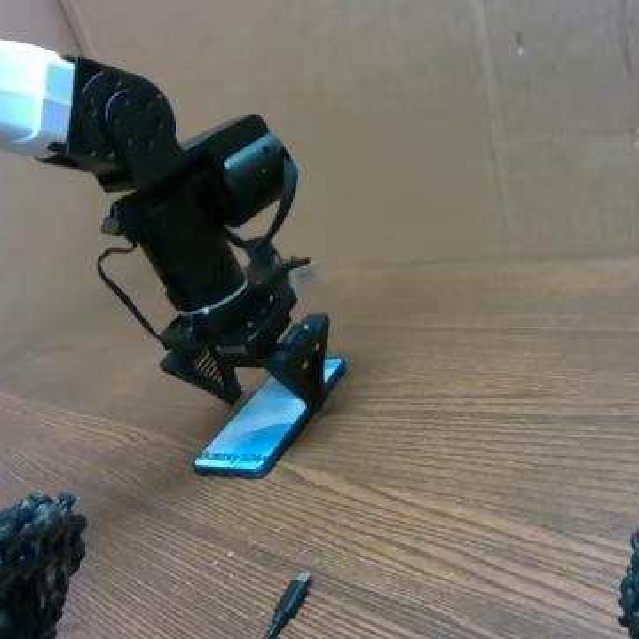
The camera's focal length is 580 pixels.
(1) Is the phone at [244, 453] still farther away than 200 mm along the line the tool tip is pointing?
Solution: yep
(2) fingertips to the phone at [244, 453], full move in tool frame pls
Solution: left 96 mm / down 217 mm / forward 298 mm
